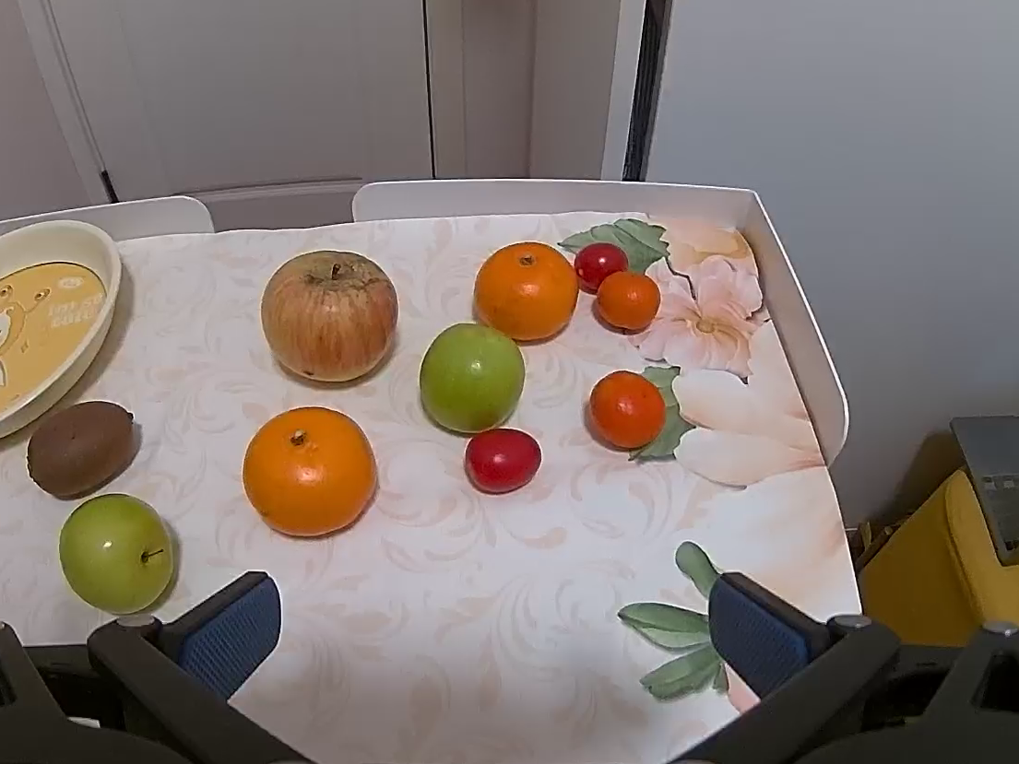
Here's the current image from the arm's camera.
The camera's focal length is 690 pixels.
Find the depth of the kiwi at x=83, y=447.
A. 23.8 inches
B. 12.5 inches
B.
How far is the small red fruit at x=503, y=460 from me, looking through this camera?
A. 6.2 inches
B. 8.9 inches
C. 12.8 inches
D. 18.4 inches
C.
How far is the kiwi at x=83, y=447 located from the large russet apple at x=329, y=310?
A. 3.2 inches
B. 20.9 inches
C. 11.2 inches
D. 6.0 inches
D.
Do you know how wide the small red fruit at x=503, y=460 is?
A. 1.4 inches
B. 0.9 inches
A.
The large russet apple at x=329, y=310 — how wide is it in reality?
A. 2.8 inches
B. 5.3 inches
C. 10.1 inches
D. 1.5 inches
A.
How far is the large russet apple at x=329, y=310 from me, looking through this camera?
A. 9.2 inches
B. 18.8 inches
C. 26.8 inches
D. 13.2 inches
D.
